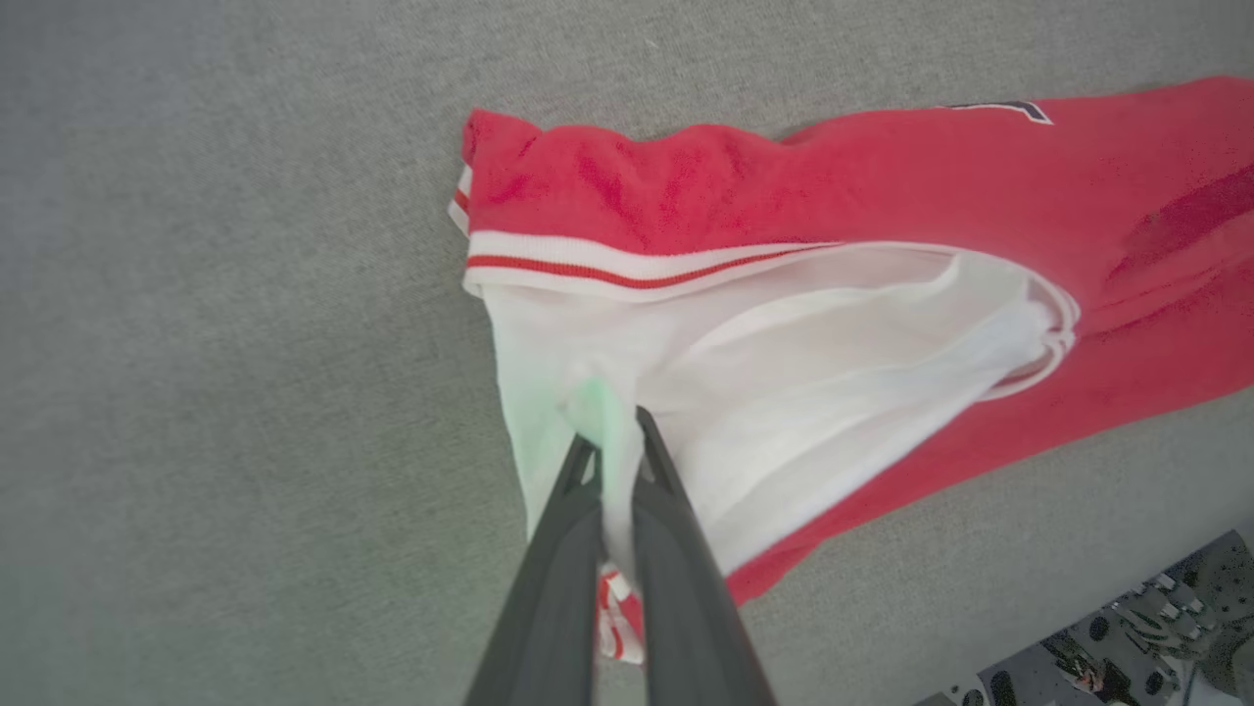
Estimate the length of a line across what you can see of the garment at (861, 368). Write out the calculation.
Physical span ≈ 14.7 cm
Opposite edges: (850, 116), (869, 519)
Apparent span = √((869 - 850)² + (519 - 116)²) = 403 px
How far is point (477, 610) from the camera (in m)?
0.166
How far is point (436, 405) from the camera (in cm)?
16.0
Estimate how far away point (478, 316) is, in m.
0.160
